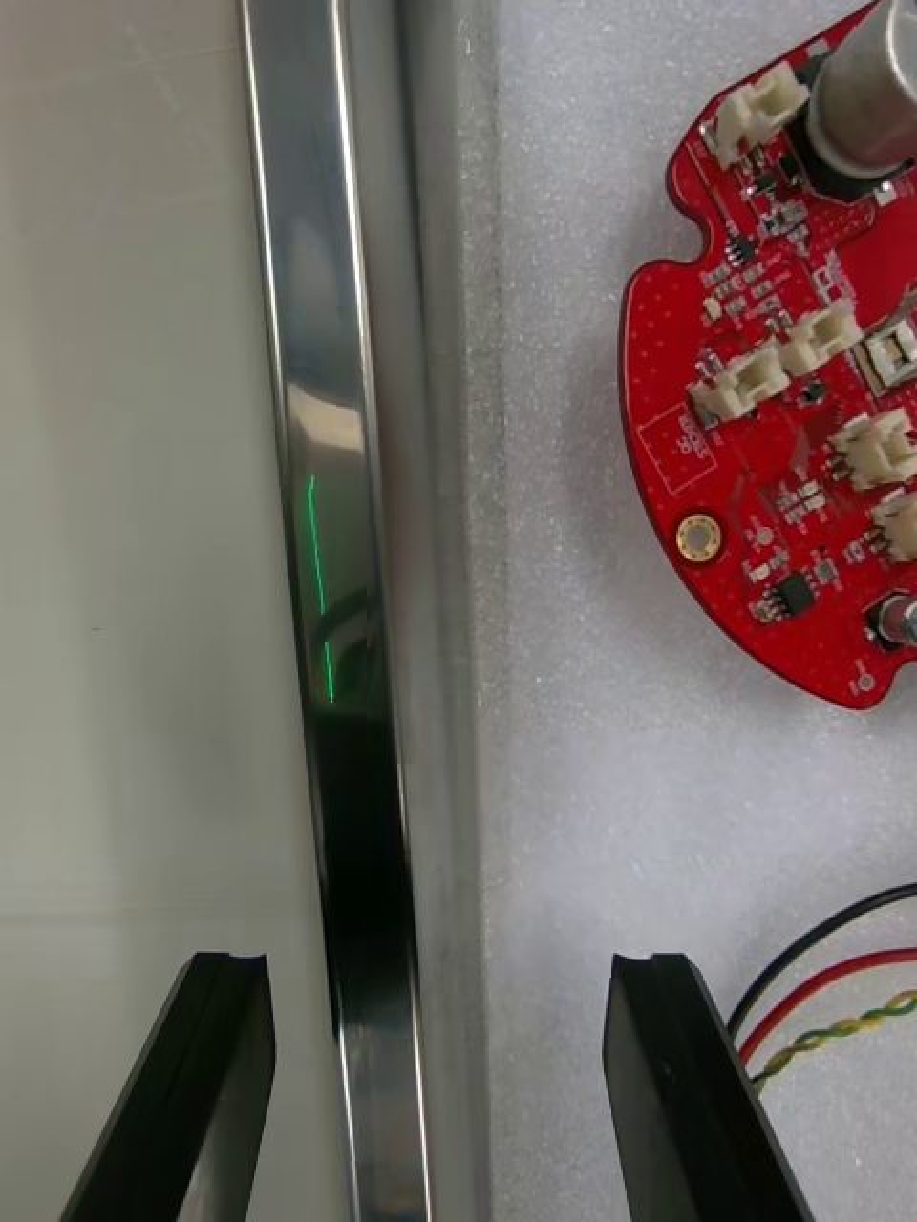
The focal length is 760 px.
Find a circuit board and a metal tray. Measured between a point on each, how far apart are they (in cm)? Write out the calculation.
Circuit board: at (805, 442), depth ~ 9.4 cm
Metal tray: at (352, 575), depth ~ 9.7 cm
Gap in the image plane ~ 5.9 cm
Depth gap = 9.7 - 9.4 = 0.3 cm
Total distance = sqrt(gap in the image plane**2 + depth gap**2) = sqrt(5.9**2 + 0.3**2) = 5.9 cm
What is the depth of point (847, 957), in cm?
12.1
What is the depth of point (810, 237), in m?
0.092
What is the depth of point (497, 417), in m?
0.106
